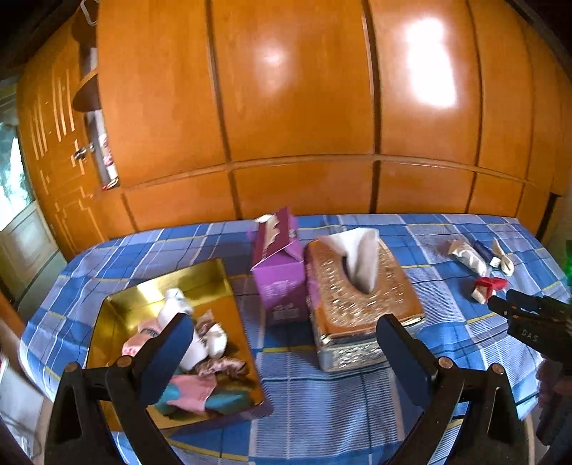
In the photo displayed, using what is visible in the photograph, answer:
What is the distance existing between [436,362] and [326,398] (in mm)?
207

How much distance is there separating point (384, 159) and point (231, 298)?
50.4cm

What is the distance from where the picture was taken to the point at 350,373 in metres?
0.238

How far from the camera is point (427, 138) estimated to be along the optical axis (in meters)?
0.453

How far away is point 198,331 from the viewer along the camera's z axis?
266mm

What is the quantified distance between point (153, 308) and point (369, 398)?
39.8 centimetres

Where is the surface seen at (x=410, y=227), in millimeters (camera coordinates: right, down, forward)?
(330, -57, 501)

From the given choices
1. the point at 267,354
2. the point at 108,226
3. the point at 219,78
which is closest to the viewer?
the point at 267,354

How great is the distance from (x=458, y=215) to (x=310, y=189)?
50.1 centimetres

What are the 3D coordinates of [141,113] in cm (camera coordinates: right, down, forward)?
(-39.2, -37.2, 42.1)

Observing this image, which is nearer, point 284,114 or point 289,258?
point 289,258

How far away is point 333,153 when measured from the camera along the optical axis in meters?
0.507

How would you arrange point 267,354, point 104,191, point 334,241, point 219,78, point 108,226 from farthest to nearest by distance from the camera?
1. point 108,226
2. point 104,191
3. point 219,78
4. point 267,354
5. point 334,241

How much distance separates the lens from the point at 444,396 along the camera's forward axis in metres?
0.044

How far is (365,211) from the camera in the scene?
59.8cm

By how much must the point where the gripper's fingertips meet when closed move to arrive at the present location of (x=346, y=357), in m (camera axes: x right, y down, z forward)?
(0.068, 0.081, 0.078)

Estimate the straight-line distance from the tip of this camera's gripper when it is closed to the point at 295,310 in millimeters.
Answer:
178

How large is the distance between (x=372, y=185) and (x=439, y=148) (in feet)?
0.821

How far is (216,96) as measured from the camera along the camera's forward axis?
419 millimetres

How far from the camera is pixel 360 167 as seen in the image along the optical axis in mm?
523

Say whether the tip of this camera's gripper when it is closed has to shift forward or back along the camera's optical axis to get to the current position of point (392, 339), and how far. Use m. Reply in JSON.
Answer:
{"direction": "back", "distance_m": 0.043}

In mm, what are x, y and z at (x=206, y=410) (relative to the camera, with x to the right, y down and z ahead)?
(-85, 177, 181)

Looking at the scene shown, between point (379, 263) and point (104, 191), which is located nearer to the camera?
point (379, 263)

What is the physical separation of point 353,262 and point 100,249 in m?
0.807

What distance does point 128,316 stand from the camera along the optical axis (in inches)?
13.89

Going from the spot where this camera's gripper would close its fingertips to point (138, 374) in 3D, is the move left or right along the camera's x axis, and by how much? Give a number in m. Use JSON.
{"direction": "left", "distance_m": 0.052}

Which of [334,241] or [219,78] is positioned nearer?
[334,241]
